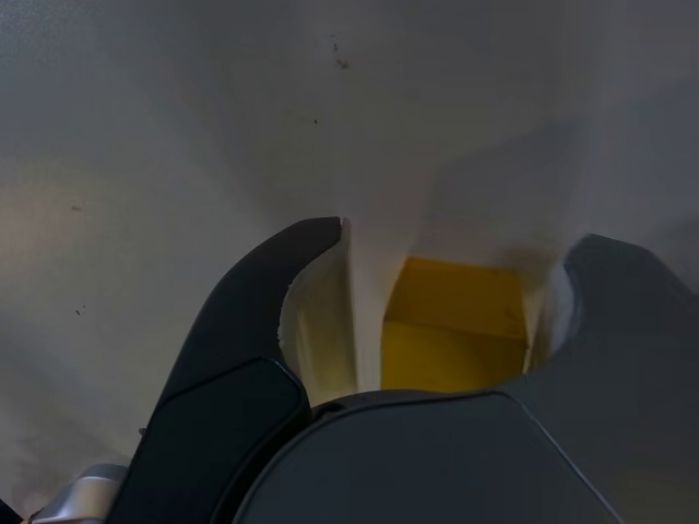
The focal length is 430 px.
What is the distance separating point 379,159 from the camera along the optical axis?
0.467 ft

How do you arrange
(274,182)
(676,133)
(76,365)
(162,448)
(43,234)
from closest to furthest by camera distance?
(162,448) < (676,133) < (274,182) < (43,234) < (76,365)

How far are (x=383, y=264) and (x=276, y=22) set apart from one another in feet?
0.29

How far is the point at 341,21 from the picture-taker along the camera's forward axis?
0.13 metres

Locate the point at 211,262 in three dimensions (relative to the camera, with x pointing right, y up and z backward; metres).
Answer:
(-0.058, 0.000, -0.183)

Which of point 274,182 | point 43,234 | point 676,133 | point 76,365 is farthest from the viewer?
point 76,365

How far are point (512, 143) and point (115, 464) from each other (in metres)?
0.32

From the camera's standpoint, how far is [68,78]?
0.528 feet

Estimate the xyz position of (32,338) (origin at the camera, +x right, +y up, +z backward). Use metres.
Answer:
(-0.186, -0.045, -0.249)

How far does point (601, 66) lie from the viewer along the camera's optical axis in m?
0.11

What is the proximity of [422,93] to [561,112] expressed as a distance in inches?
1.59

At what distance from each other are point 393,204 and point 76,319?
7.41 inches

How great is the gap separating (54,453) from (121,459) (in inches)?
2.59

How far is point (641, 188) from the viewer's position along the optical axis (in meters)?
0.12

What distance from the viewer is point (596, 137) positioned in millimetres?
121

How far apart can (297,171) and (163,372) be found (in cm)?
14.5

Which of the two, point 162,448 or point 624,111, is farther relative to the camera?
point 624,111

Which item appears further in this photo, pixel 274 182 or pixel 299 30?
pixel 274 182

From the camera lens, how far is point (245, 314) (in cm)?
8.3

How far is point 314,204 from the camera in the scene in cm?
15.7

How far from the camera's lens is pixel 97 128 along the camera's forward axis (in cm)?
16.8

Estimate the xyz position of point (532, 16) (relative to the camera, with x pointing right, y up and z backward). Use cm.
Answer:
(4.9, 6.5, -11.2)
